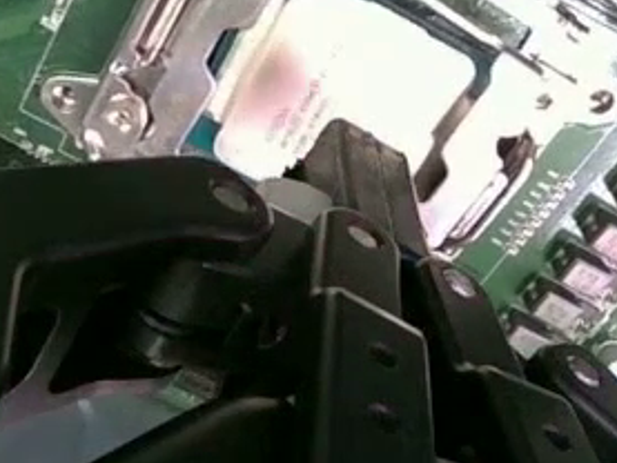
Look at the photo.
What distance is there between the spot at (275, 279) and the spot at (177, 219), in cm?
1.7 cm.

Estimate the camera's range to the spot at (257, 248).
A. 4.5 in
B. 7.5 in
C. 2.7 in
A.

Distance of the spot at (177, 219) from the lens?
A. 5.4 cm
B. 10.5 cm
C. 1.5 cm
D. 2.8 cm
B.

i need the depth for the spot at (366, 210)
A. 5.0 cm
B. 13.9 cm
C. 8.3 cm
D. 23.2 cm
B.

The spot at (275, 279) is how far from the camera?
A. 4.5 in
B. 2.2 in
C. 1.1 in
A.

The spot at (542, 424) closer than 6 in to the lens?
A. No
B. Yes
B.

